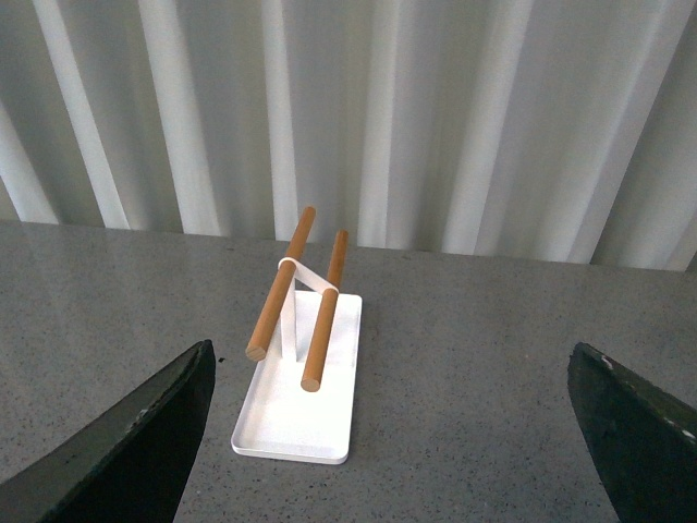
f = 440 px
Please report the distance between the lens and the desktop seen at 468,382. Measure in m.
0.474 m.
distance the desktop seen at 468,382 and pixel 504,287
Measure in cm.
22.0 cm.
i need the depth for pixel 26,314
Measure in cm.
54.2 cm.
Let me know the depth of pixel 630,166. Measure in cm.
64.2 cm.
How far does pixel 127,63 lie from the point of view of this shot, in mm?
614 mm.
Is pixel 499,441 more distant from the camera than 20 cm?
Yes.
